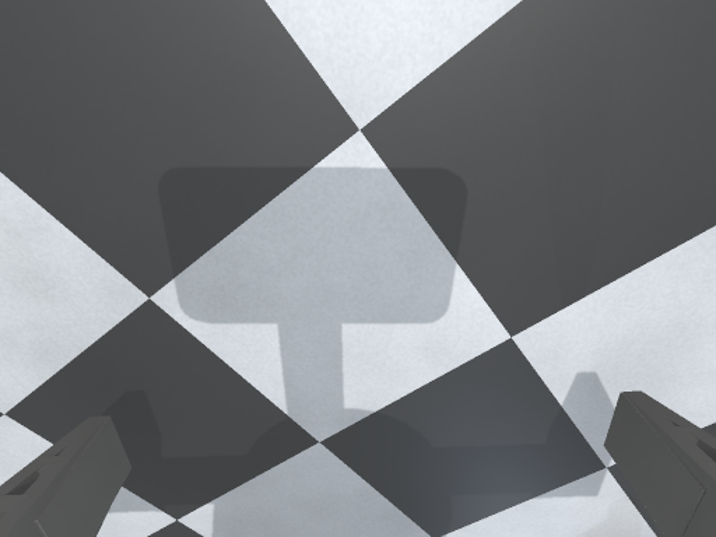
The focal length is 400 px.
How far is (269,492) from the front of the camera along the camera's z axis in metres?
0.121

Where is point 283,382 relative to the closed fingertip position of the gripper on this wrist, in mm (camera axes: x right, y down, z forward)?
(-20, -7, 12)

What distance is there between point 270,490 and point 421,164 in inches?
4.07

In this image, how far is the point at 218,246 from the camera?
83 millimetres

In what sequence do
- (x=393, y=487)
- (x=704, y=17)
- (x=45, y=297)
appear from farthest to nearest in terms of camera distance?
(x=393, y=487) → (x=45, y=297) → (x=704, y=17)

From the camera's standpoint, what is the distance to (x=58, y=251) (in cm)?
8.4

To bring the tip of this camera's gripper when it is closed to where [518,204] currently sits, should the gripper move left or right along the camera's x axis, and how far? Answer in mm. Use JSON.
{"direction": "right", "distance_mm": 30}

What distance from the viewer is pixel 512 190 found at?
78mm

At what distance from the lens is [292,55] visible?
6.7 centimetres

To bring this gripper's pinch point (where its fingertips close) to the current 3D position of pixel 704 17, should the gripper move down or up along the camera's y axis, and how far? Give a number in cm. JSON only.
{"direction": "up", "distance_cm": 7.6}

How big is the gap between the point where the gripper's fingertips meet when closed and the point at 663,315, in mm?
72

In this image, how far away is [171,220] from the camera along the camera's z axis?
80 millimetres

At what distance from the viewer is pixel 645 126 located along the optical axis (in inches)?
2.85

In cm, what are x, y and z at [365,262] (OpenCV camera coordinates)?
(0.2, -0.1, 8.5)

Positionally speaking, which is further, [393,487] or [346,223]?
[393,487]

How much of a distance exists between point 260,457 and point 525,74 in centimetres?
11.2

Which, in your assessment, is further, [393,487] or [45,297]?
[393,487]

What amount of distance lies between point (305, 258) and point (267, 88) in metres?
0.033

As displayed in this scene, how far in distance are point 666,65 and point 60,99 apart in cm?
10.4

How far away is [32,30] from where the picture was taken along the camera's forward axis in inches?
2.57

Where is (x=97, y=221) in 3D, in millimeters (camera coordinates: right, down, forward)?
(-52, -9, 81)

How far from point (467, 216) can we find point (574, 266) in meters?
0.026

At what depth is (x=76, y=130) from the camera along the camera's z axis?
73mm

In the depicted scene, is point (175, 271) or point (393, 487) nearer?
point (175, 271)

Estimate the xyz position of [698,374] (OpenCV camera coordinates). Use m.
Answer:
(0.084, 0.026, 0.099)

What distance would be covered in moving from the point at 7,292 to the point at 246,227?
5.6cm

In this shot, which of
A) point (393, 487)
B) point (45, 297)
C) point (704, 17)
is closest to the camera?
point (704, 17)
